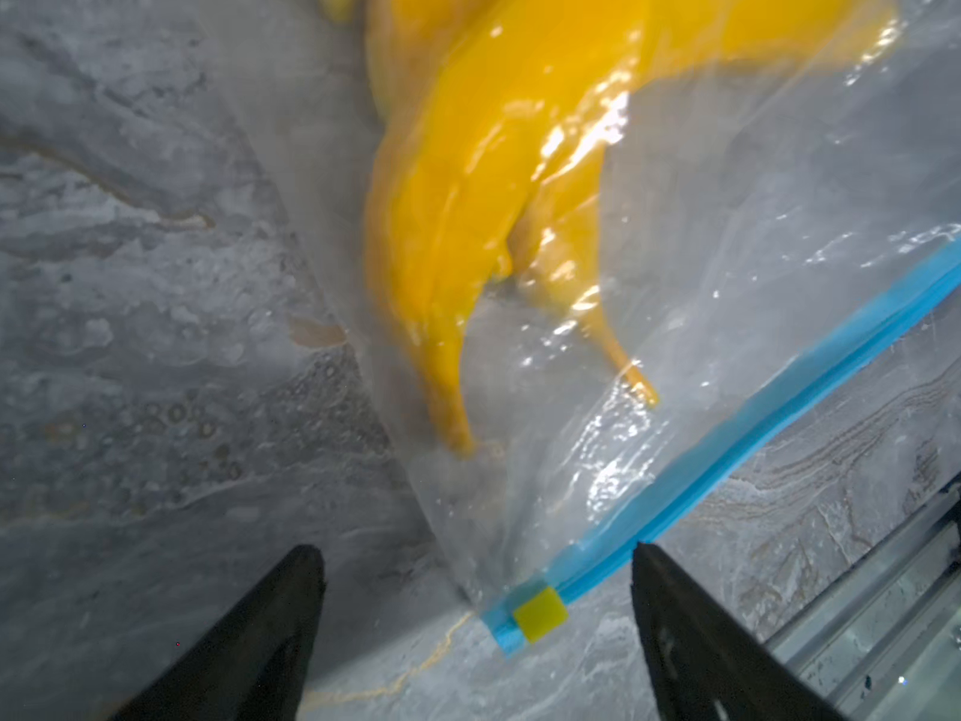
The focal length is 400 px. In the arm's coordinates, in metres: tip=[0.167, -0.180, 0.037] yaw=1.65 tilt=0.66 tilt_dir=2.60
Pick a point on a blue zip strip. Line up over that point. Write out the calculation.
Blue zip strip: at (605, 542)
Spot straight below the gripper: (439, 524)
Error right in the image ≈ 0.061 m
Error up in the image ≈ -0.015 m
Image right, in the arm's axes = (cos(yaw), sin(yaw)) = (cos(1.65), sin(1.65)) = (-0.079, 0.997)
Image up, in the arm's axes = (-sin(yaw), cos(yaw)) = (-0.997, -0.079)
Move = error right × image right + error up × image up = 0.061 × (-0.079, 0.997) + (-0.015) × (-0.997, -0.079) = (0.010, 0.062) m
Target = tip + move = (0.167, -0.180) + (0.010, 0.062) = (0.177, -0.118) m
Length of the move = √(0.010² + 0.062²) = 0.063 m
Already lined up (within 0.02 m)? 0.063 ≥ 0.02, so no
